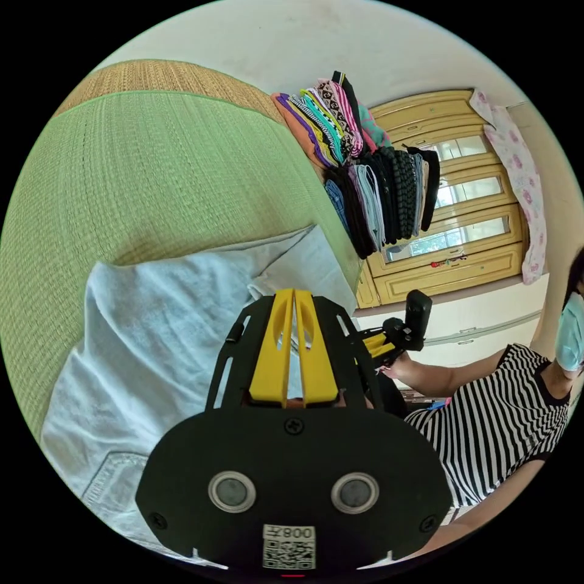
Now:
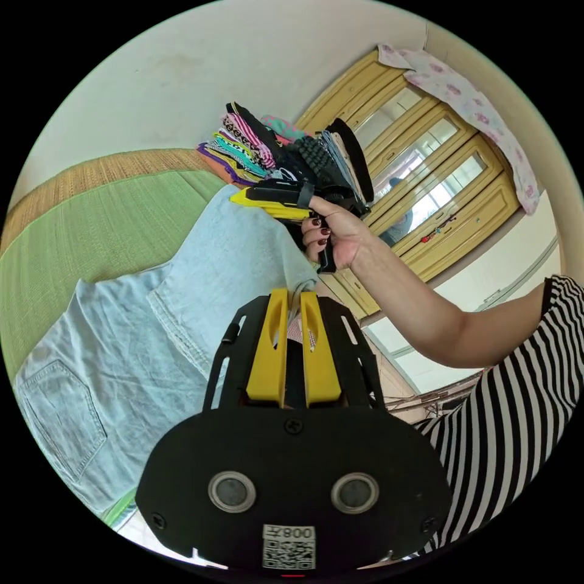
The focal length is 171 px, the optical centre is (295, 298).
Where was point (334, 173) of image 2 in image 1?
[411, 195]
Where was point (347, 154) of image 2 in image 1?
[426, 184]
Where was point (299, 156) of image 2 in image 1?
[389, 165]
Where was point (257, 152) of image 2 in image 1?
[350, 137]
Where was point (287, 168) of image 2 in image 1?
[373, 168]
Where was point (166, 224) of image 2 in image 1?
[264, 184]
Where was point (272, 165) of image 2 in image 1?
[355, 155]
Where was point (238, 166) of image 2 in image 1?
[325, 140]
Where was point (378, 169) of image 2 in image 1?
hidden
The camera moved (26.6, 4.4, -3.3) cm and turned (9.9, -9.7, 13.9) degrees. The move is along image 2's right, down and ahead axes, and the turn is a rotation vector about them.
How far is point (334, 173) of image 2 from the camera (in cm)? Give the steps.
Match in image 1: (411, 195)
Lens distortion: too large to triangulate
Estimated depth ≈ 47.3 cm
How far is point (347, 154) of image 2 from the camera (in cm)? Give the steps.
Match in image 1: (426, 184)
Lens distortion: too large to triangulate
Estimated depth ≈ 44.8 cm
